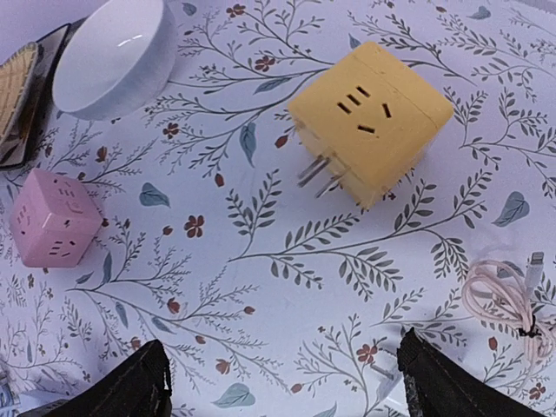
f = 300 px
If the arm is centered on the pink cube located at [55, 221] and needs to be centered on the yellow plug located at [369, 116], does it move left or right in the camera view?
right
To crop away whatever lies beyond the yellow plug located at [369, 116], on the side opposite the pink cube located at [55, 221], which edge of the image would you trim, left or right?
right
